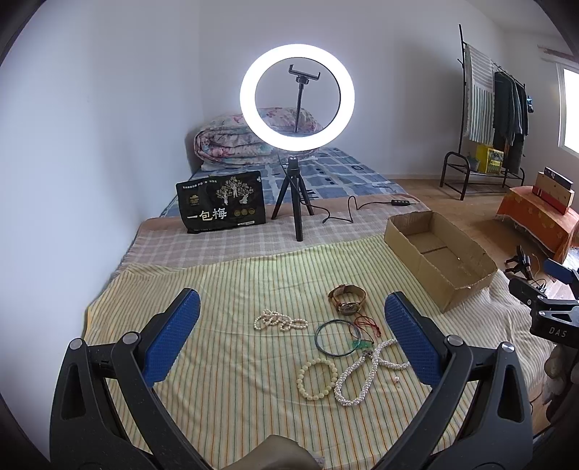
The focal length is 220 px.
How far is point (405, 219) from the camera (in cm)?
50.7
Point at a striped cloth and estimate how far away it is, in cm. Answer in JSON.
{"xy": [230, 391], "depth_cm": 23.3}
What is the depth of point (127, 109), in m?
0.481
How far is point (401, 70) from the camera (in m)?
1.401
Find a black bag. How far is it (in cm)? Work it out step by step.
Location: (214, 203)
Endpoints: (217, 176), (225, 228)
Apparent size = √((225 - 217)² + (228 - 176)²) = 53 px
True size ≈ 14.1 cm
Distance = focal length · true size / apparent size = 220 · 14.1 / 53 = 58.5 cm
